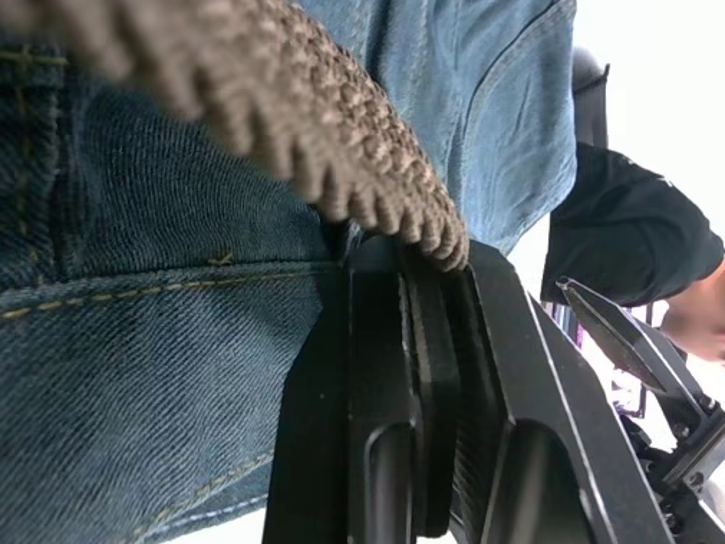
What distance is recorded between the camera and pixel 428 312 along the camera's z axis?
2.77 inches

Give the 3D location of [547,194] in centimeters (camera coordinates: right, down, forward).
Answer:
(13.9, -5.8, 42.1)

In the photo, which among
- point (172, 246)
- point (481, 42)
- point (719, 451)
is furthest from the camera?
point (481, 42)

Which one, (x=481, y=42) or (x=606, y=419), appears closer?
(x=606, y=419)

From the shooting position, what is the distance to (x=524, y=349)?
64 mm

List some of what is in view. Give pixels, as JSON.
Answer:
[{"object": "brown braid", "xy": [297, 106]}]

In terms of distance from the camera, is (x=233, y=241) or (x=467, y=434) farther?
(x=233, y=241)

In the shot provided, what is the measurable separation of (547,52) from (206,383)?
1.023ft

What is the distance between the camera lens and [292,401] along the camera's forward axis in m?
0.06

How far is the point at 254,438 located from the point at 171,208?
2.03 inches

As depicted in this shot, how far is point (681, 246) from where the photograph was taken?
0.87 meters

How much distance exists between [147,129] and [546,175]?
36.3 centimetres

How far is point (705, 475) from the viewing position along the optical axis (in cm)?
20.5

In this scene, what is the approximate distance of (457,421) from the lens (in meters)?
0.06

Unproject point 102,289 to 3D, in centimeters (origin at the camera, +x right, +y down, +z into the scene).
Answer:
(-3.8, 0.2, 8.5)

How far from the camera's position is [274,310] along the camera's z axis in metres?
0.12

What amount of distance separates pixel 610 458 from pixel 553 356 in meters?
0.01

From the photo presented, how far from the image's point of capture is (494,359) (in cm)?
6.2
